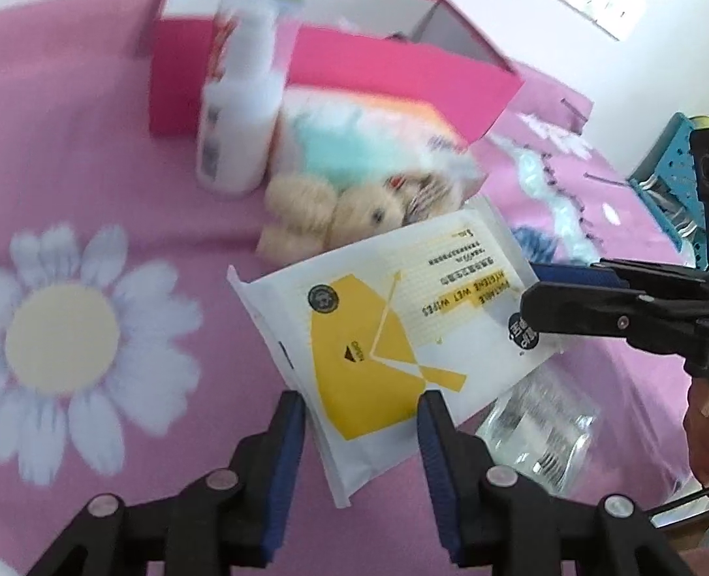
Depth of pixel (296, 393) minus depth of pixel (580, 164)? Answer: -0.335m.
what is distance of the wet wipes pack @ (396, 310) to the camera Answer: 0.133m.
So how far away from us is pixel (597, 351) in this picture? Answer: 0.256m.
